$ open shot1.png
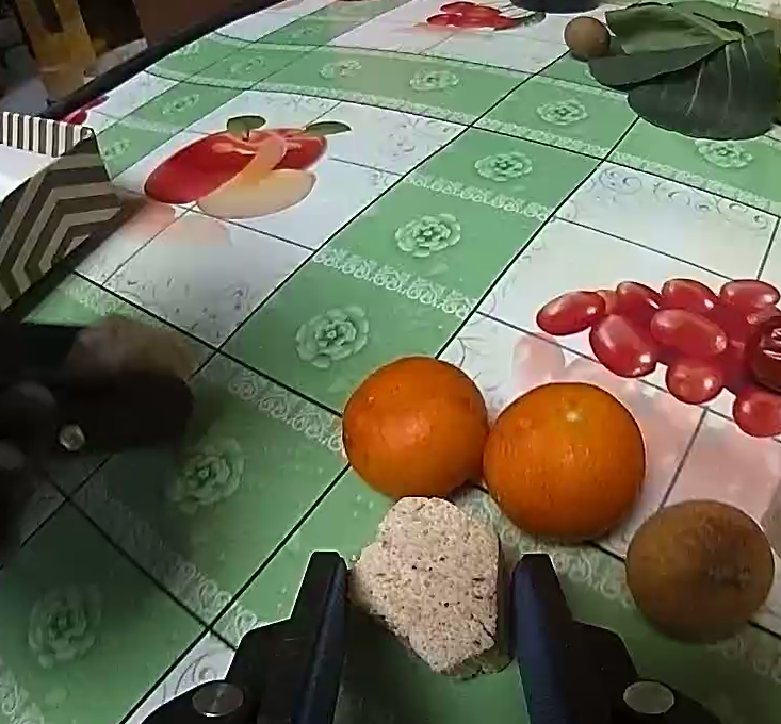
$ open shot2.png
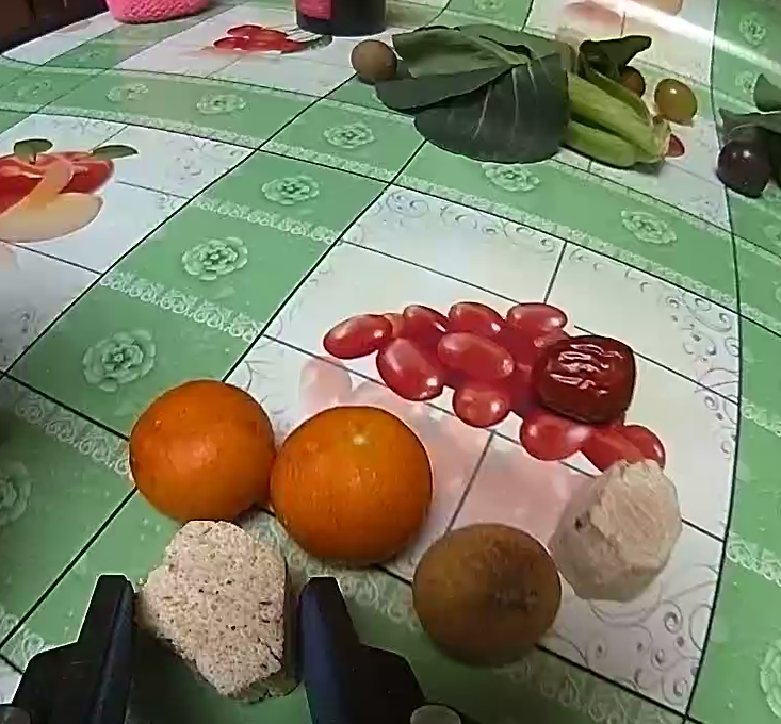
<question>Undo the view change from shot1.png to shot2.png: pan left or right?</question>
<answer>left</answer>
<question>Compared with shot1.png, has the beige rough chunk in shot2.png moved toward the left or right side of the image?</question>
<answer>left</answer>
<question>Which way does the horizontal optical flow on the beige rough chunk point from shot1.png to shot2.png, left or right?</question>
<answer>left</answer>
